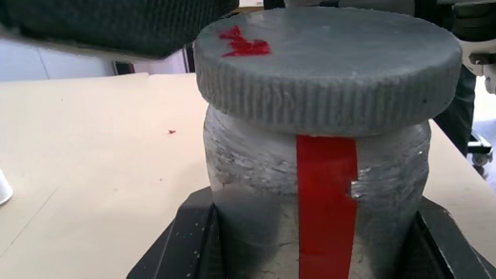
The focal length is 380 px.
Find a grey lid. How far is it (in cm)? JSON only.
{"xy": [307, 94], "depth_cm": 5.4}
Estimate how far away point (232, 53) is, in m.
0.061
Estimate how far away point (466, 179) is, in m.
0.351
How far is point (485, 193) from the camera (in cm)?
33.2
